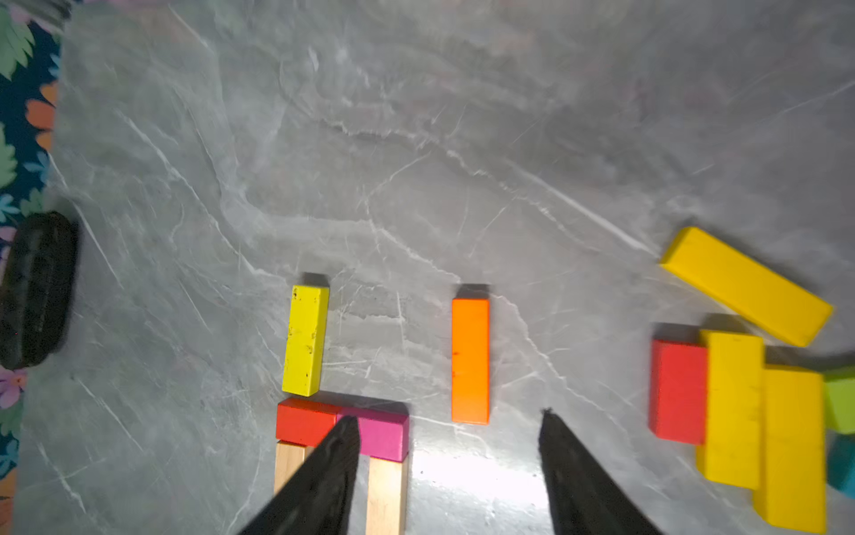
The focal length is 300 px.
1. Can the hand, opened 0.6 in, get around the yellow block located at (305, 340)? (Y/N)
N
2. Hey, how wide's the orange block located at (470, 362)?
Somewhere near 1 in.
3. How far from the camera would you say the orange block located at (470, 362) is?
Somewhere near 9 in.
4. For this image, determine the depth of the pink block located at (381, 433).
Looks like 10 in.
